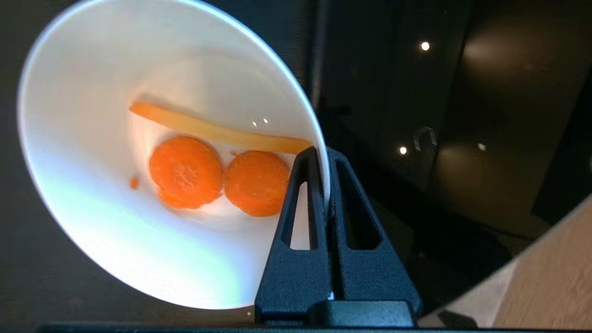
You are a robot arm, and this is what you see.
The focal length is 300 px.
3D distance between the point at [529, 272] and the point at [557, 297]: 16 cm.
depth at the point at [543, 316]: 88 cm.
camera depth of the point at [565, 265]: 81 cm.
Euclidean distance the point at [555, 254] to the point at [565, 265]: 6 cm.
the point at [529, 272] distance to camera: 81 cm.
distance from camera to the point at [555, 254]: 80 cm.
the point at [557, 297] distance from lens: 86 cm.
